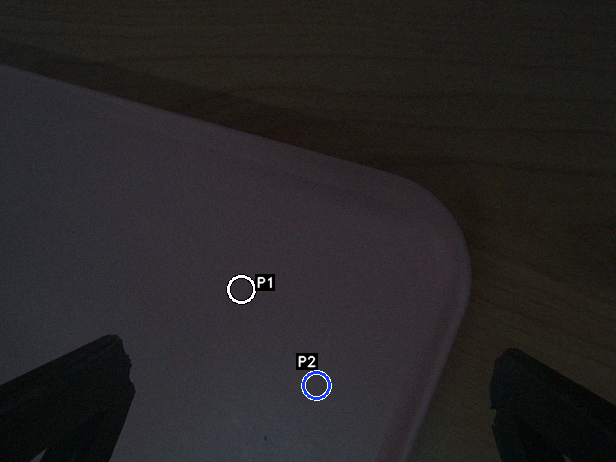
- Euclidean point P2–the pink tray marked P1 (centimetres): 4.9
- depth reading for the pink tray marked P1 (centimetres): 16.0
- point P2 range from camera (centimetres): 15.0
